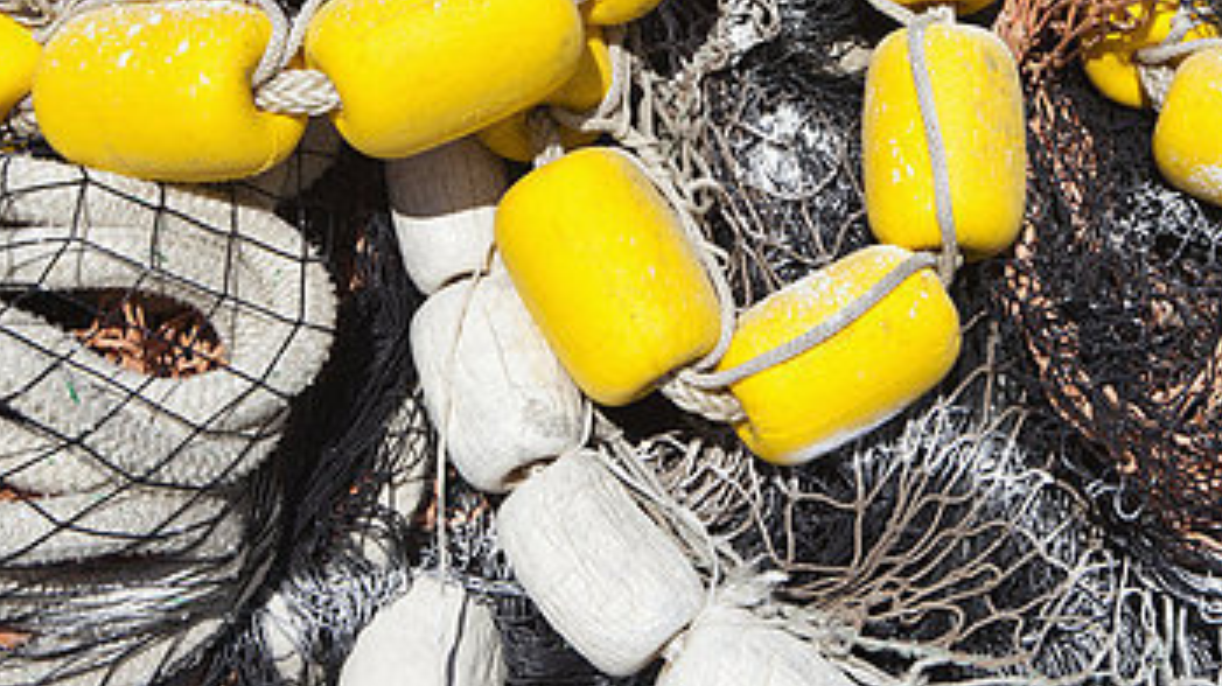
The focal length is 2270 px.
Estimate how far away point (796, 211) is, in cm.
135.2
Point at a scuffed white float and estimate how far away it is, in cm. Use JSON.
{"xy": [491, 383], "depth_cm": 126.1}
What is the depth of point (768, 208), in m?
1.35
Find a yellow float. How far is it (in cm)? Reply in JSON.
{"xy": [446, 43], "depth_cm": 116.1}
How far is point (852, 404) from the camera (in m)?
1.26
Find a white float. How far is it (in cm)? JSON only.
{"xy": [596, 565], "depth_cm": 125.0}
